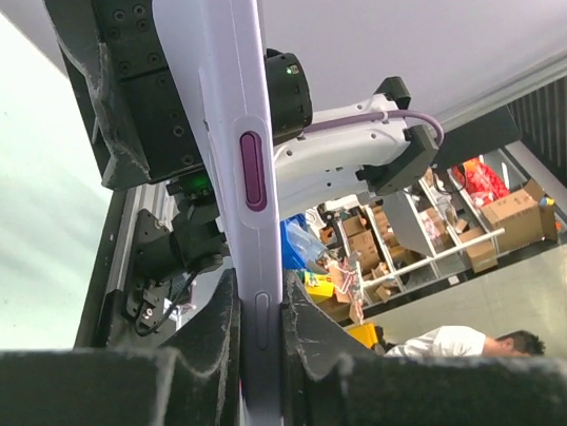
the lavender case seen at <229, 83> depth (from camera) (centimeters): 9.1
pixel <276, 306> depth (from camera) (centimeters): 11.1
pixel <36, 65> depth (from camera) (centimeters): 58.0
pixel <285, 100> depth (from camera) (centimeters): 29.4
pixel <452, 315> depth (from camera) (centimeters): 436.2
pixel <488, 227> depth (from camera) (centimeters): 412.8
